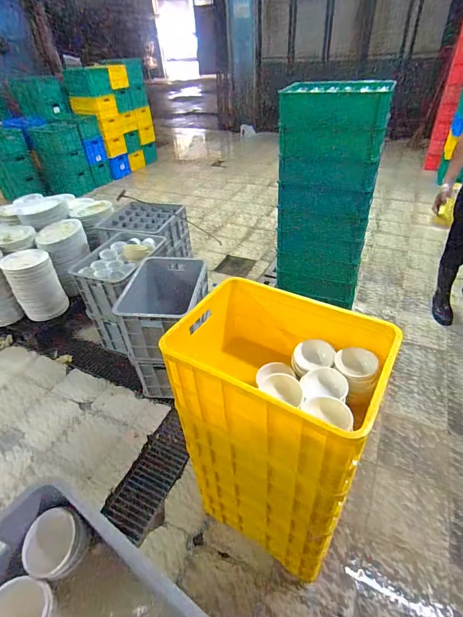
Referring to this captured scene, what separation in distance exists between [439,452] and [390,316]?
1065 millimetres

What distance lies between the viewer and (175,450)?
1.708 metres

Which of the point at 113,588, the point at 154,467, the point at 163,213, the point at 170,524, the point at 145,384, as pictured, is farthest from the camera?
the point at 163,213

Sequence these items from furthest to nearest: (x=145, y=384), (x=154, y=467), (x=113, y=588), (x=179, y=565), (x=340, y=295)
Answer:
1. (x=340, y=295)
2. (x=145, y=384)
3. (x=154, y=467)
4. (x=179, y=565)
5. (x=113, y=588)

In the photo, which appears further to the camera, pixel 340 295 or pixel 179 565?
pixel 340 295

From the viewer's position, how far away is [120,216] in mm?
2693

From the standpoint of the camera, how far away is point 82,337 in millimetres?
2424

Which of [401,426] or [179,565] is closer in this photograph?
[179,565]

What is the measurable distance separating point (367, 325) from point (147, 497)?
49.76 inches

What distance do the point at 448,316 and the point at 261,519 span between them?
2.029m

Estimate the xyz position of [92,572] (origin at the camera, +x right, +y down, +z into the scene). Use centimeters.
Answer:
(-26.6, 50.5, 64.9)

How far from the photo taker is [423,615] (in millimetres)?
1186

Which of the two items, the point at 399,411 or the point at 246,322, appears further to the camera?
the point at 399,411

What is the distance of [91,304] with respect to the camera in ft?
6.858

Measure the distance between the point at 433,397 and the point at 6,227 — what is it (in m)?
2.989

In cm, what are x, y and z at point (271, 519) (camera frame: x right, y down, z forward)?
(12.8, 67.8, 108.6)

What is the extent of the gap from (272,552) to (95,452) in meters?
0.958

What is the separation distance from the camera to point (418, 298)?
2561 mm

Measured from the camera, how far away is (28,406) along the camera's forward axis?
196.8cm

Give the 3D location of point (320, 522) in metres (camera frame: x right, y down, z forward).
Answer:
(0.236, 0.570, 0.895)

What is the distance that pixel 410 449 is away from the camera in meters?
1.612

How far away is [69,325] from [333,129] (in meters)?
2.097

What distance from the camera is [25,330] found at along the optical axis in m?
2.393
